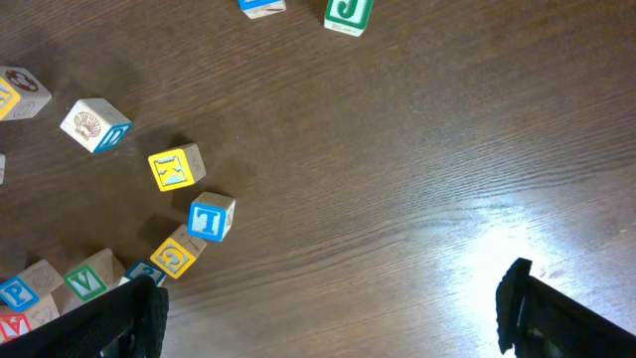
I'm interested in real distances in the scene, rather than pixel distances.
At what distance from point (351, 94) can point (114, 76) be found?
7.96 inches

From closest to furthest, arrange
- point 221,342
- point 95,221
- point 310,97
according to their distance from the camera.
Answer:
point 310,97 → point 95,221 → point 221,342

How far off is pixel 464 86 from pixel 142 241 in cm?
32.9

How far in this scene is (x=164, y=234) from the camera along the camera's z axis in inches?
12.21

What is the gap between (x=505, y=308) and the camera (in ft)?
0.293

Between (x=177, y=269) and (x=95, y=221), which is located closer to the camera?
(x=177, y=269)

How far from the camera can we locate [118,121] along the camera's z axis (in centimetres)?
26.5

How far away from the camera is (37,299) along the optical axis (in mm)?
296

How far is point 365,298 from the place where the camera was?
32.7 cm

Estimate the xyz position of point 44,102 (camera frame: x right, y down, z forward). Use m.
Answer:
(-0.234, -0.065, 0.276)

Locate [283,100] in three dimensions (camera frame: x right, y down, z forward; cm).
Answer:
(-2.7, -6.6, 27.7)

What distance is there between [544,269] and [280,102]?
302 millimetres

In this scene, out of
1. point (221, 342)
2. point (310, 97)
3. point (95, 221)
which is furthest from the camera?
point (221, 342)

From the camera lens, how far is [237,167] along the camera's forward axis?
292 mm

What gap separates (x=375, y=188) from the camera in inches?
11.67

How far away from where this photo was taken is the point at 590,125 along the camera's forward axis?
0.916ft

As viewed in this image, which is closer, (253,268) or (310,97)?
(310,97)

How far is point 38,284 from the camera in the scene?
301 mm

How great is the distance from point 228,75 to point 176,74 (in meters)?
0.044

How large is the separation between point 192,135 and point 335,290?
0.203m

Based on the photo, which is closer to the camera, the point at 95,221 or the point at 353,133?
the point at 353,133

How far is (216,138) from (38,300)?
0.740ft

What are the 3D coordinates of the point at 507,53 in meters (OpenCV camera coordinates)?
(0.159, -0.103, 0.265)
